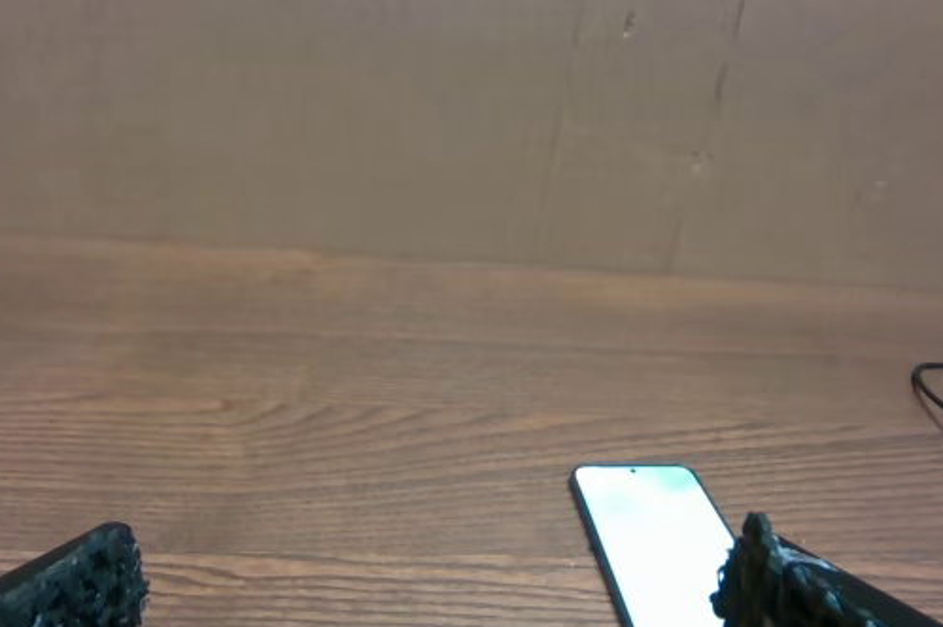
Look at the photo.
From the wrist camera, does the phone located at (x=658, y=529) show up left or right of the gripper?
right
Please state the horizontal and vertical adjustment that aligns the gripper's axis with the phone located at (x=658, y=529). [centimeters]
11.4 right, 15.9 down
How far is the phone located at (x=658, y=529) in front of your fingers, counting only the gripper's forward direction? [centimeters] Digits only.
17.6
